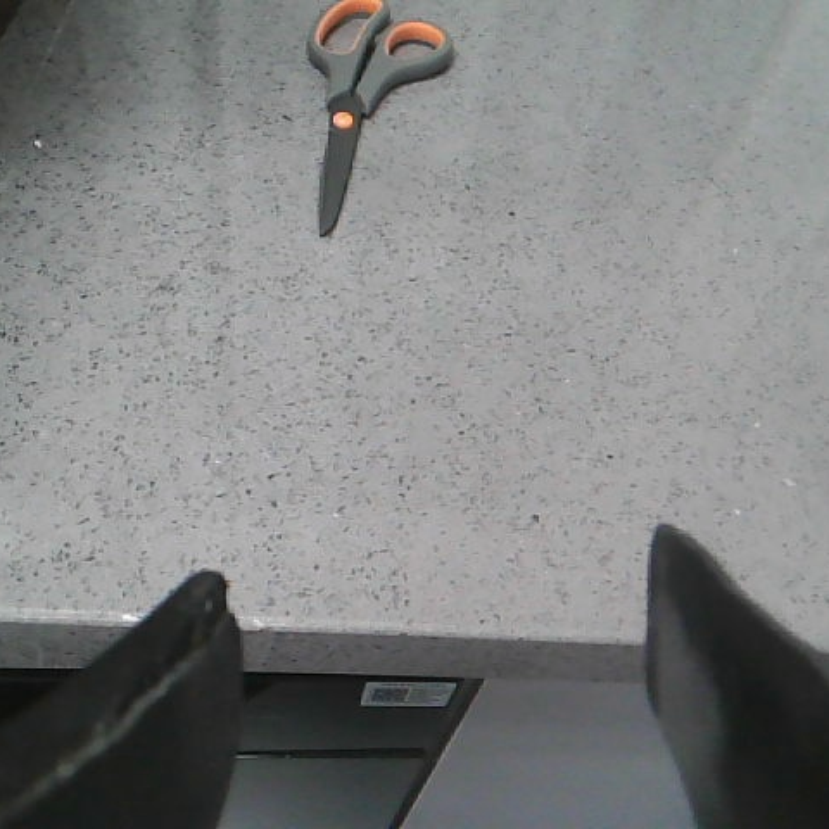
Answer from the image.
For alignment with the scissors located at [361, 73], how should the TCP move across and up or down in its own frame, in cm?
4.4 cm to the left, 7.1 cm up

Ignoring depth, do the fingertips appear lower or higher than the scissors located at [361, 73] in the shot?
lower

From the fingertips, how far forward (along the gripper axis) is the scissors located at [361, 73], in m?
0.397 m

